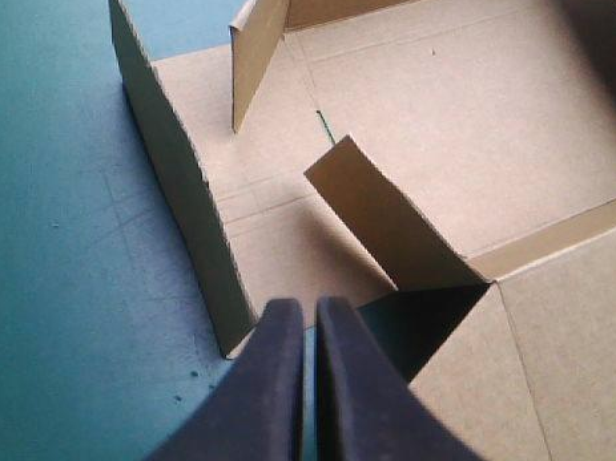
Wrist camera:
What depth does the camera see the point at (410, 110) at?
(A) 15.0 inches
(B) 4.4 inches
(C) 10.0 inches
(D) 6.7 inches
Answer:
A
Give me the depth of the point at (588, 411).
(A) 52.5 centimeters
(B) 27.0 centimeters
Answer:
B
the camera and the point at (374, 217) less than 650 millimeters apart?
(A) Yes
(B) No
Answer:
A
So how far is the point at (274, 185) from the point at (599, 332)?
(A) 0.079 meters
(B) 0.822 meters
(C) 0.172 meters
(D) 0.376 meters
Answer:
C
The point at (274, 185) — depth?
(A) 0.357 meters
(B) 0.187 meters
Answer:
A
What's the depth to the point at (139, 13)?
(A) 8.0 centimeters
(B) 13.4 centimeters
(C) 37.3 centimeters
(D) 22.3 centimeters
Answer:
C
